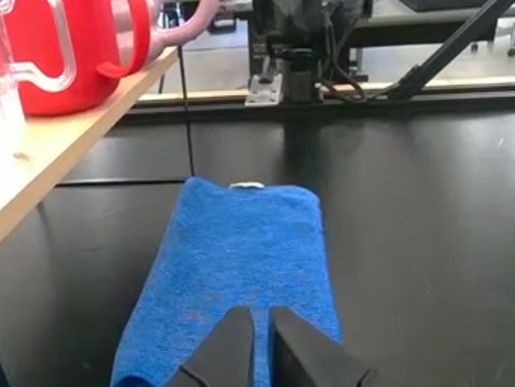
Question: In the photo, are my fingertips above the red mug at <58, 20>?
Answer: No.

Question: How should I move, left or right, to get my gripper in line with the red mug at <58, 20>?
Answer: Left for the red mug at <58, 20>.

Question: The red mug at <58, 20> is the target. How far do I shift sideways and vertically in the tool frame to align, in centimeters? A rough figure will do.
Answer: Shift 8 cm left and 8 cm up.

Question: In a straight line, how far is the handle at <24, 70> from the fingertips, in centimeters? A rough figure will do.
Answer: About 17 cm straight-line.

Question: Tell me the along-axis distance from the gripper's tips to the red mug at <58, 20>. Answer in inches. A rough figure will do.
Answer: 5 in forward.

